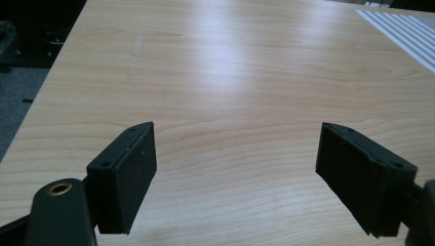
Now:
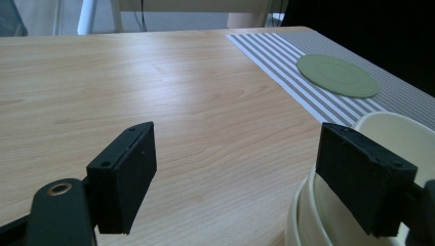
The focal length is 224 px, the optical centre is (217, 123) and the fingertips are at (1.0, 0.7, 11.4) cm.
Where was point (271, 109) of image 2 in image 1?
[428, 95]
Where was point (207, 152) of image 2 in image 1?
[368, 122]
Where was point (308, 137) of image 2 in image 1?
out of view
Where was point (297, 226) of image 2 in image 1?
out of view
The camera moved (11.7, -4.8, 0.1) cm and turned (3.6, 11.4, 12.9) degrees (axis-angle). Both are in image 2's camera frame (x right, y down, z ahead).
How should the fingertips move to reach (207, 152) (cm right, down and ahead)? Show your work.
Same point in image 1: (368, 122)
Lens distortion: small
With the camera's turn undone = (368, 122) rotated by (-3.6, -11.4, -12.9) degrees = (308, 110)
Disparity in x = 308 - 207 = 101 px
Pixels from centre = 308 - 217 = 91 px
Depth = (focal length * move right - pixels from centre * move ahead) / disparity = (224 * 11.7 - 91 * 0.1) / 101 = (2620.8 - 9.1) / 101 = 2611.7 / 101 = 25.9 cm
Right of the camera = (x - centre x) * depth / focal length = (207 - 217) * 25.9 / 224 = -1.2 cm
Down from the camera = (y - centre y) * depth / focal length = (152 - 123) * 25.9 / 224 = 3.4 cm
From the fingertips = (right, down, depth) - fingertips = (-1.2, 3.4, 25.9) - (1.0, 0.7, 11.4) = (-2.2, 2.7, 14.5) cm
Would the fingertips close on that exact spot? no
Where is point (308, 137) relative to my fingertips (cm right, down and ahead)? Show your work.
Same point in image 1: out of view, so can't triangulate
Estimated depth ~ 29.9 cm
Right of the camera = (x - centre x) * depth / focal length = (308 - 217) * 29.9 / 224 = 12.1 cm
Down from the camera = (y - centre y) * depth / focal length = (137 - 123) * 29.9 / 224 = 1.9 cm
From the fingertips = (right, down, depth) - fingertips = (12.1, 1.9, 29.9) - (1.0, 0.7, 11.4) = (11.1, 1.2, 18.5) cm
Would the fingertips close on that exact spot? no
